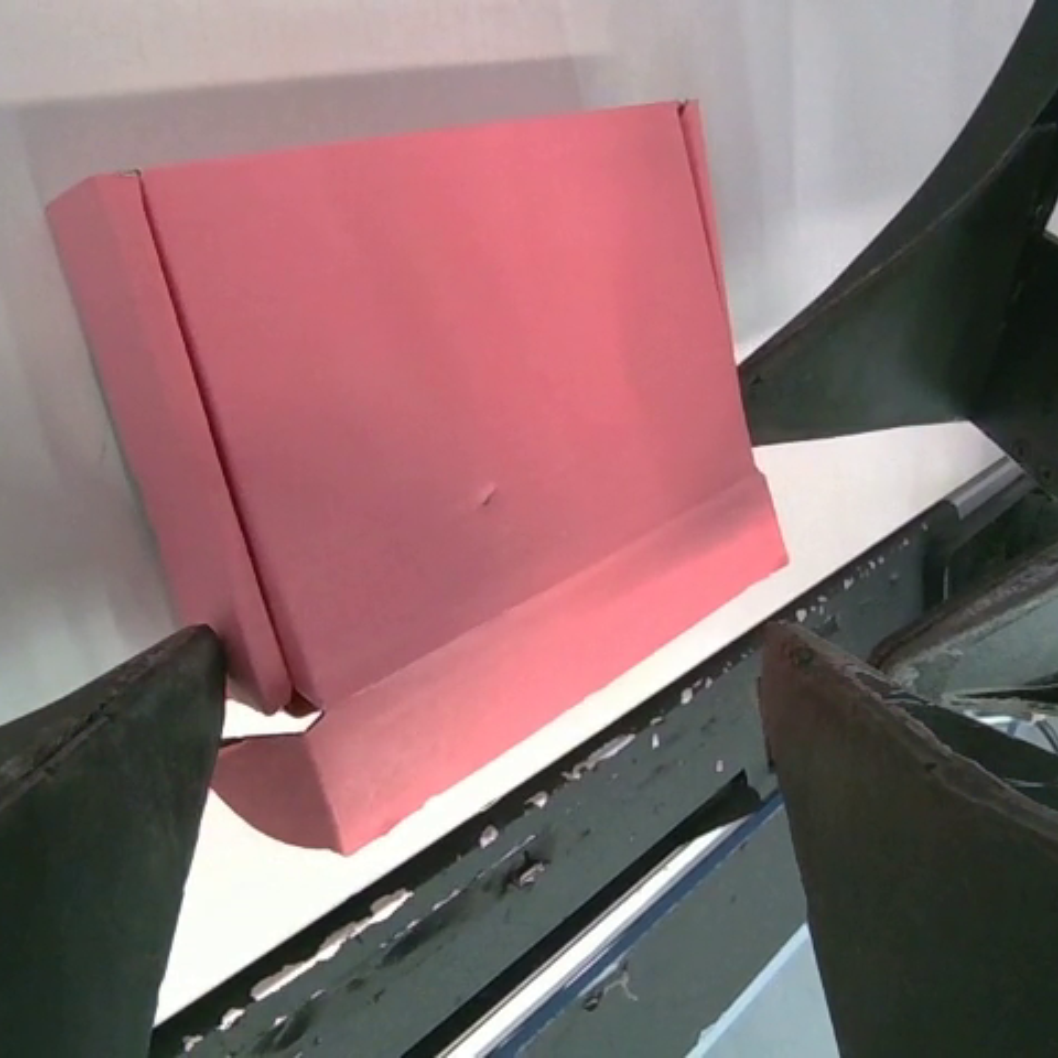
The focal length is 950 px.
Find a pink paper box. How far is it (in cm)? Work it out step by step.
Position in the image: (408, 320)
Opposite edges: (368, 143), (490, 759)
Size in the image = √((490 − 368)² + (759 − 143)²) = 628 px
True size ≈ 10.2 cm
Depth = focal length × true size ÷ size in the image = 950 × 10.2 ÷ 628 = 15.4 cm
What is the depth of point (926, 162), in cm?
34.5
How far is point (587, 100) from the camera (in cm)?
21.7
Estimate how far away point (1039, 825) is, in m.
0.073
